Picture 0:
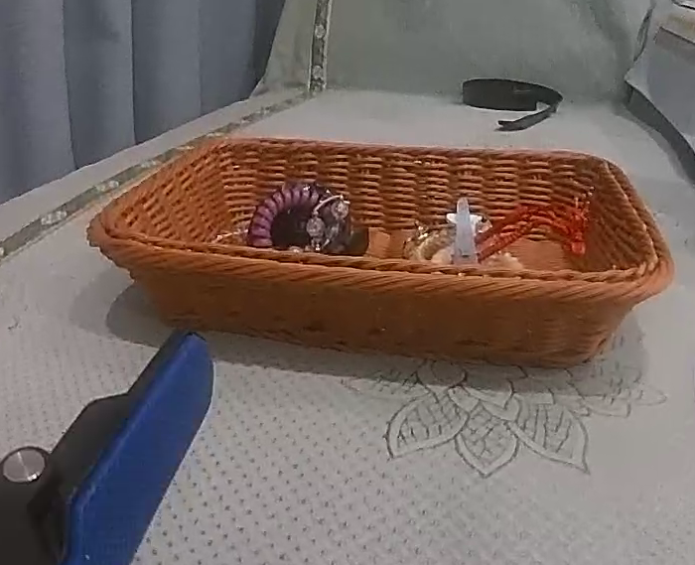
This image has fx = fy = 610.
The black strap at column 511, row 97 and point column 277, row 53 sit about 20.0 inches from each other.
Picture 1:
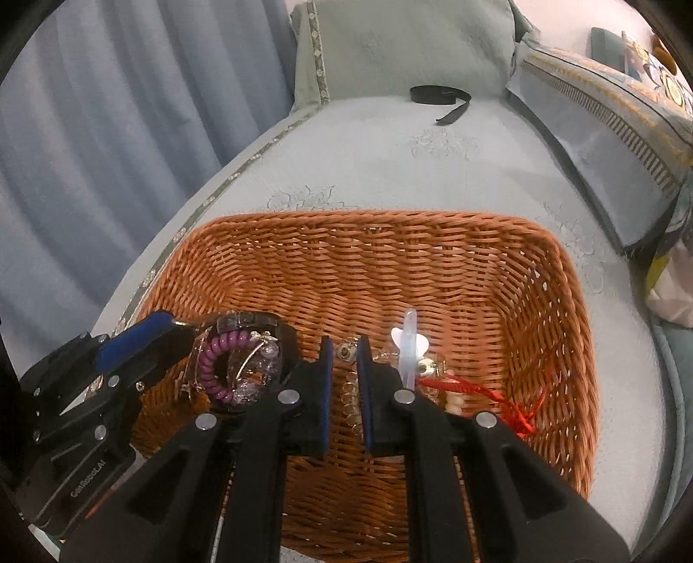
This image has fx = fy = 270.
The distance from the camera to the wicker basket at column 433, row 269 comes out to 6.9 inches.
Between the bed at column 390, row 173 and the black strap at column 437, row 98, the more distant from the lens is the black strap.
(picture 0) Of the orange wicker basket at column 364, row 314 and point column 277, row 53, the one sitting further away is point column 277, row 53.
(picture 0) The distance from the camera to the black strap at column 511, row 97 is 40.3 inches.
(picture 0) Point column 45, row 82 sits 27.5 inches from the camera.
